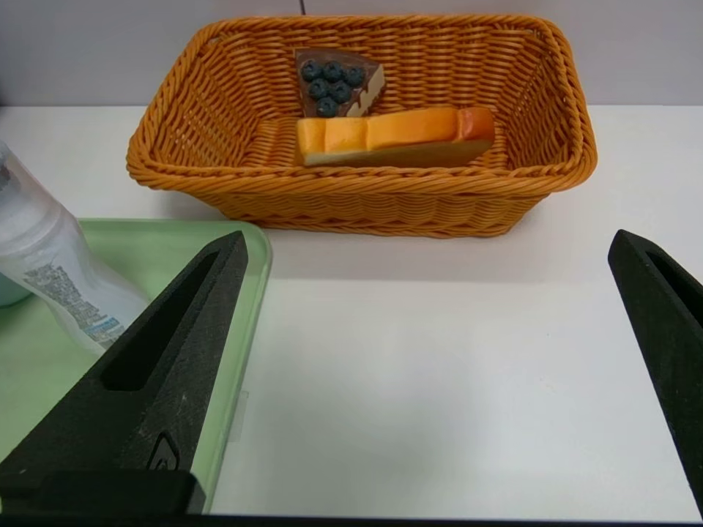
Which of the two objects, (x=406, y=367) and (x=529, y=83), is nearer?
(x=406, y=367)

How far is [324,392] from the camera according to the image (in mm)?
295

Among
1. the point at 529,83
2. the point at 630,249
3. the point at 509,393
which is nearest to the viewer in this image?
the point at 630,249

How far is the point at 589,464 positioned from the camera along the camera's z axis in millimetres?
251

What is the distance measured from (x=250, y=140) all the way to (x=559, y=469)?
352 mm

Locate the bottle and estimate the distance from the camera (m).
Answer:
[23,228], 0.228 m

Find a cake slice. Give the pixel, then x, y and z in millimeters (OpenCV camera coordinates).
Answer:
(337, 80), at (-10, -140, 366)

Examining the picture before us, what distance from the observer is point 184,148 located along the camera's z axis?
1.174ft

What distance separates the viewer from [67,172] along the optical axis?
0.45m

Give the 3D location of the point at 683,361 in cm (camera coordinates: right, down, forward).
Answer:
(5.9, 1.7, 8.0)

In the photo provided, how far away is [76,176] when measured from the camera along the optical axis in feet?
1.46

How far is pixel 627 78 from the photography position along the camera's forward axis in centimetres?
41.7

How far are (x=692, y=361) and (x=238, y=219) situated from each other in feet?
1.10

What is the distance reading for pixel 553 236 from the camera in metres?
0.35

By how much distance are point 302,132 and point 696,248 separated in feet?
0.96

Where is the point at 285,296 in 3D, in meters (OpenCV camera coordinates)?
(-0.046, 0.024, 0.342)

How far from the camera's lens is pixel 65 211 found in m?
0.25

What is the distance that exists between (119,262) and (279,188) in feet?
0.54

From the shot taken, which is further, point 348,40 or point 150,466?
point 348,40
